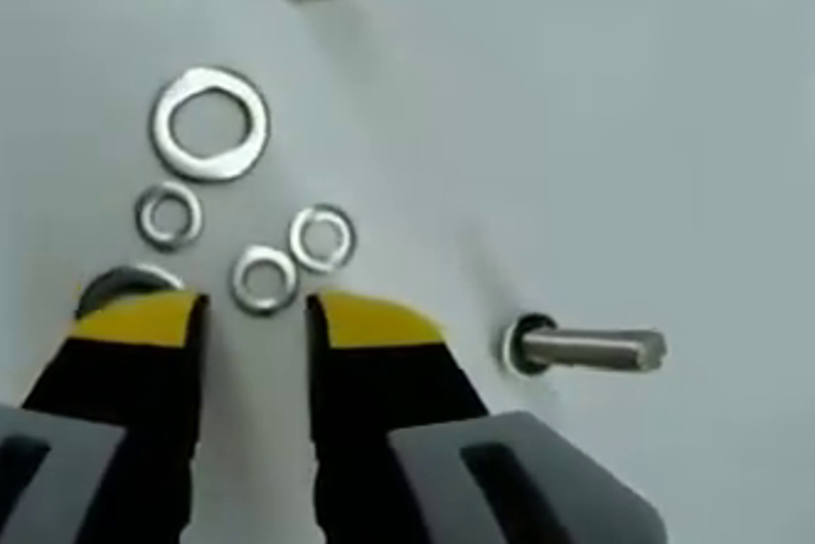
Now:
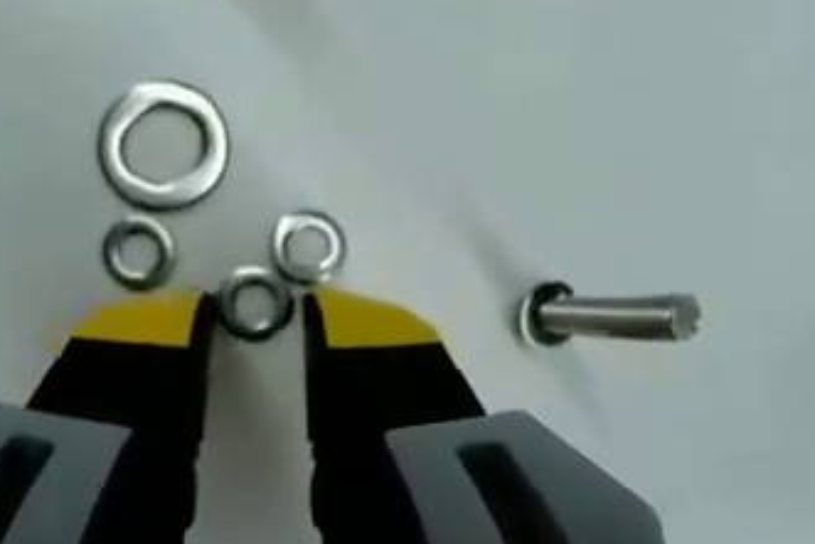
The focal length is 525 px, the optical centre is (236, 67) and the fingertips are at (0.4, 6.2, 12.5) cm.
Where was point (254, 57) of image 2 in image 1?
[306, 63]
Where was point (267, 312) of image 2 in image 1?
[276, 291]
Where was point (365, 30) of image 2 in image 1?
[408, 55]
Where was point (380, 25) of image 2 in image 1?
[422, 53]
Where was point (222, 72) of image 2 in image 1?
[274, 71]
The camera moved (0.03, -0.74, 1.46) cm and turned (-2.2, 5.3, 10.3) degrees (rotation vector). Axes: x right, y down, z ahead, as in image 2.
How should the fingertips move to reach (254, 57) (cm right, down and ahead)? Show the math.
Match in image 1: (306, 63)
Lens distortion: small
Corrected for the turn = (306, 63) rotated by (2.2, -5.3, -10.3) degrees = (254, 35)
Shift in y = 35 − 57 = -22 px
Pixels from centre = 35 − 67 = -32 px
Depth = (focal length × move down − pixels from centre × move ahead) ÷ shift = (525 × (-0.74) − (-32) × 1.46) ÷ (-22) = (-388.5 − (-46.72)) ÷ (-22) = -341.78 ÷ (-22) = 15.5 cm
Right of the camera = (x − centre x) × depth ÷ focal length = (254 − 236) × 15.5 ÷ 525 = 0.5 cm
Down from the camera = (y − centre y) × depth ÷ focal length = (57 − 67) × 15.5 ÷ 525 = -0.3 cm
From the fingertips = (right, down, depth) − fingertips = (0.5, -0.3, 15.5) − (0.4, 6.2, 12.5) = (0.1, -6.5, 3.0) cm
Would the fingertips close on that exact spot? no
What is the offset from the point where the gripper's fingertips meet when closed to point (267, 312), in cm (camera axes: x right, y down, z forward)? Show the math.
Match in image 1: (276, 291)
Lens distortion: noticeable, but triangulation still works here
Corrected for the turn = (276, 291) rotated by (2.2, -5.3, -10.3) degrees = (264, 260)
Shift in y = 260 − 312 = -52 px
Pixels from centre = 260 − 67 = 193 px
Depth = (focal length × move down − pixels from centre × move ahead) ÷ shift = (525 × (-0.74) − 193 × 1.46) ÷ (-52) = (-388.5 − 281.78) ÷ (-52) = -670.28 ÷ (-52) = 12.9 cm
Right of the camera ≈ 0.8 cm
Down from the camera ≈ 6.5 cm
From the fingertips = (right, down, depth) − fingertips = (0.8, 6.5, 12.9) − (0.4, 6.2, 12.5) = (0.4, 0.3, 0.4) cm
Would the fingertips close on that exact spot? yes
